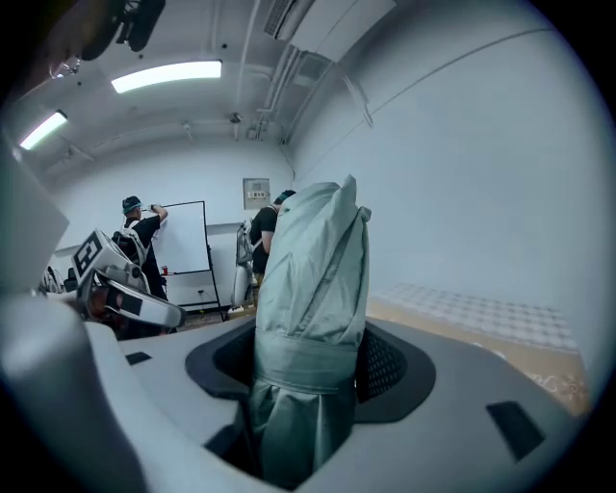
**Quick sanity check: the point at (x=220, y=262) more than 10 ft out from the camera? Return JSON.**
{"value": false}

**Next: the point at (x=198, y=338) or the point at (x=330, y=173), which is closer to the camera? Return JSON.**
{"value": "point at (x=198, y=338)"}

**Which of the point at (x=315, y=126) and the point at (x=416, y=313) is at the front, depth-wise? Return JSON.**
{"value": "point at (x=416, y=313)"}

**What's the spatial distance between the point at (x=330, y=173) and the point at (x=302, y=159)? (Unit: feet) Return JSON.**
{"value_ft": 2.7}

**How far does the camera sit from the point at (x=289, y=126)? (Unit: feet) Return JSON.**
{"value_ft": 6.7}

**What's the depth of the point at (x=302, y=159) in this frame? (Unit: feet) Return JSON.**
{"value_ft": 6.9}

